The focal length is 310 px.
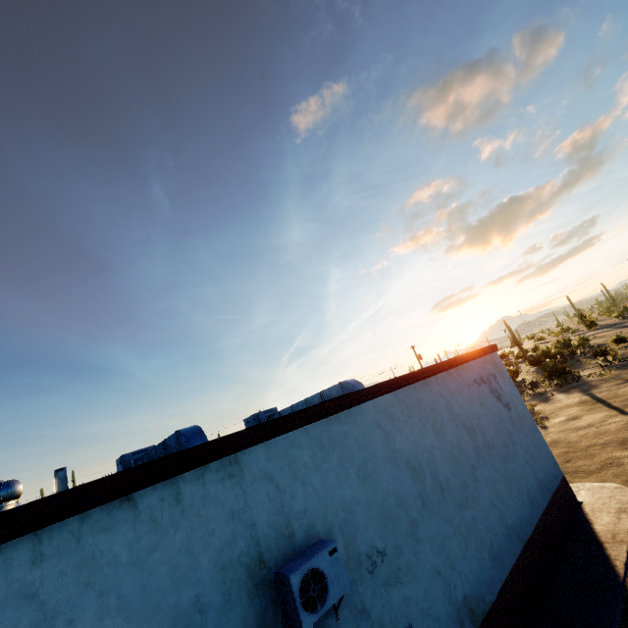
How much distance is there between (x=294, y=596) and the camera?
3.55 meters

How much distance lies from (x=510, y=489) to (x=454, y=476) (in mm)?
2172

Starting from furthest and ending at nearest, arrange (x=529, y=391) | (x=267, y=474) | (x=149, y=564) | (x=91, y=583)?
(x=529, y=391) > (x=267, y=474) > (x=149, y=564) > (x=91, y=583)

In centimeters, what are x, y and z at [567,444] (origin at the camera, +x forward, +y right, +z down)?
(1392, 1125, 581)

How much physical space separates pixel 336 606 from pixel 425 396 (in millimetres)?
4354

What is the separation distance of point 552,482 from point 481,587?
195 inches

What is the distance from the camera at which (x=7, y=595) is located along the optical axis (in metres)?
2.68

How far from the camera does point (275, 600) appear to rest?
379cm

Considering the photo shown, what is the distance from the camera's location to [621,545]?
7031 millimetres

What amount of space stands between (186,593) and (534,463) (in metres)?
9.36

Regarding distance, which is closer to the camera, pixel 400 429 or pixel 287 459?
pixel 287 459

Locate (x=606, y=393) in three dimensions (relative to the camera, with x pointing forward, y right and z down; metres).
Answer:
(19.69, 18.36, 5.01)

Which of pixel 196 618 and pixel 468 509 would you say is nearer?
pixel 196 618

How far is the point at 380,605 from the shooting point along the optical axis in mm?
4484

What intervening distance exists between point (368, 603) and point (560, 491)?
25.6 feet

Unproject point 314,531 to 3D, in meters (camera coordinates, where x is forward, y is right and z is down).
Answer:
(4.43, 0.01, 3.06)

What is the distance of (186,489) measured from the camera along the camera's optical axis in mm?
3775

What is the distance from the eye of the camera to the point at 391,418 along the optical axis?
632 cm

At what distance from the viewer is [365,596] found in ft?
14.5

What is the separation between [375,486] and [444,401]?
324cm

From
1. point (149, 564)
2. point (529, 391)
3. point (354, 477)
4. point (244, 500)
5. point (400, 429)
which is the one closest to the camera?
point (149, 564)

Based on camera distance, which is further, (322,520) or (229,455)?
(322,520)

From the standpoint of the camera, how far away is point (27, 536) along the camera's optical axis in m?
2.89
